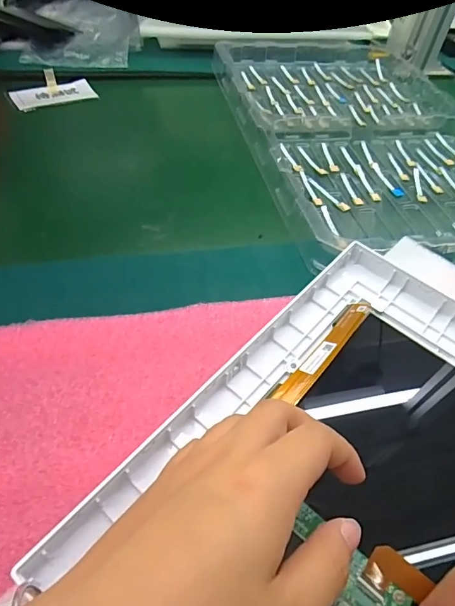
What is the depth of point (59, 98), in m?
0.575
